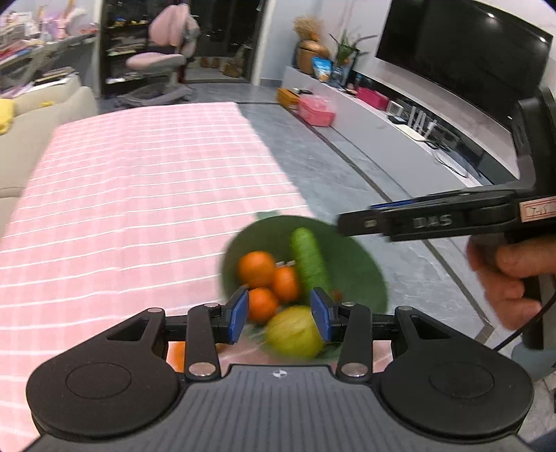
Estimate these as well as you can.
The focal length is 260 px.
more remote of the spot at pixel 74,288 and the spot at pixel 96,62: The spot at pixel 96,62
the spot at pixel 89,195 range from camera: 15.9 inches
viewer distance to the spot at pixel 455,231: 5.2 inches
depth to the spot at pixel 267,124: 70.2 inches
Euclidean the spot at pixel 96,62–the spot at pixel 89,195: 91.7 inches
